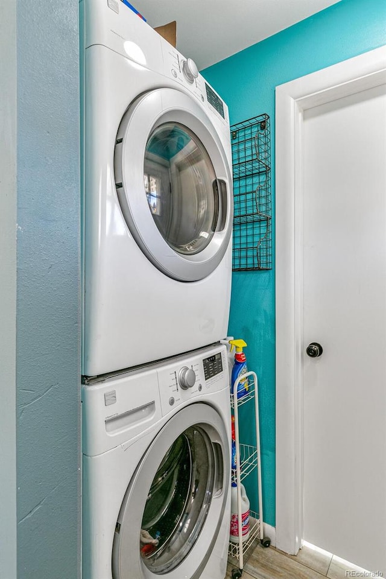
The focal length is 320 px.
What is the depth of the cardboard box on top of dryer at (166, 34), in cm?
115.0
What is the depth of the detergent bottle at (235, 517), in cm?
143.8
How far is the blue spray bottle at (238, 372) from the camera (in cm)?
143.8
